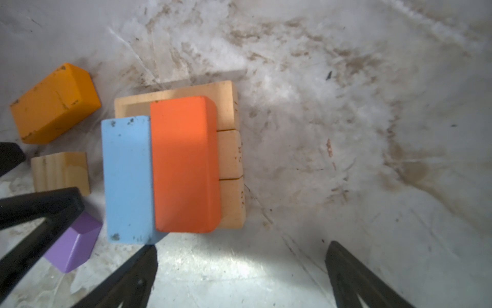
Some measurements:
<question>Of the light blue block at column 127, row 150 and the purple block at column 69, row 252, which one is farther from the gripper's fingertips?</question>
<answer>The purple block.</answer>
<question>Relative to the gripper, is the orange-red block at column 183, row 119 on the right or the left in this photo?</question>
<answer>Left.</answer>
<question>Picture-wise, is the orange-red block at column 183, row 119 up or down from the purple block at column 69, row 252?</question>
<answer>Up.</answer>
